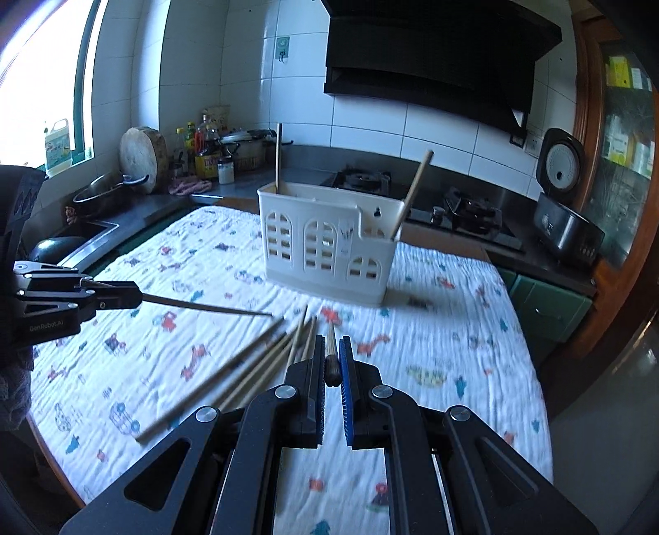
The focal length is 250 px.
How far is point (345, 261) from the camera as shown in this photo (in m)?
0.332

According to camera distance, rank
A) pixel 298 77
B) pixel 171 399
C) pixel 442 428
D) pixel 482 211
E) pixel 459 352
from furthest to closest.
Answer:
1. pixel 298 77
2. pixel 482 211
3. pixel 459 352
4. pixel 171 399
5. pixel 442 428

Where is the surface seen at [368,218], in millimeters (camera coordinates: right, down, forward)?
(57, -88, 350)

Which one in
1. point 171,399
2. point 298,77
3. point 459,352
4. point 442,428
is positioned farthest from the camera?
point 298,77

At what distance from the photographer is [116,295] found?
144 millimetres

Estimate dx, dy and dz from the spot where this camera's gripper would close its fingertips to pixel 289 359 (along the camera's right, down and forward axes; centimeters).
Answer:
(-4.4, 5.1, 14.0)

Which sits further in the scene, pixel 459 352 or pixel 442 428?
pixel 459 352

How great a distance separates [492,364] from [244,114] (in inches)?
56.53

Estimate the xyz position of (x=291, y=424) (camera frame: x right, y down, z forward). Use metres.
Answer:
(-0.011, 0.042, 0.065)

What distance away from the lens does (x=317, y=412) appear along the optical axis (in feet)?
0.226

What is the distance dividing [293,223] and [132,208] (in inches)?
31.46

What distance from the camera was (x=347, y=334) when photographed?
315 mm

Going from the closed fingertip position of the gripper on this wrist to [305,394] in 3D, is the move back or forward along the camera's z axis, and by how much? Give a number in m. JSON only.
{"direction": "back", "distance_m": 0.053}

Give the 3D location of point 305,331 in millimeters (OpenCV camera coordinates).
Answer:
(-28, 63, 312)

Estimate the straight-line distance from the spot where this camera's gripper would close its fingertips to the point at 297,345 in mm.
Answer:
169

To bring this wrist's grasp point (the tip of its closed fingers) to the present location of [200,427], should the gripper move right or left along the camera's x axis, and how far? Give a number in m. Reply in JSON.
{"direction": "left", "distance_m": 0.036}

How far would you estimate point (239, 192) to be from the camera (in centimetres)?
81.7

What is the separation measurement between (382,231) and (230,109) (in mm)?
1274

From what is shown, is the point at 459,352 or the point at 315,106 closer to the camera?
the point at 459,352

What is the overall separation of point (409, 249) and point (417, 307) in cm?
18.8

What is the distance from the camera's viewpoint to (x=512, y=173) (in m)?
0.874

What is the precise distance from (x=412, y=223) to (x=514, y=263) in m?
0.343

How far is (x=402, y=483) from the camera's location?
0.040 meters

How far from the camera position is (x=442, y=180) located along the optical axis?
100.1cm

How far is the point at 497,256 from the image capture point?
61.7cm

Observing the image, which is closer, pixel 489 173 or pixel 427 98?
pixel 427 98

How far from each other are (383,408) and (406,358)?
240mm
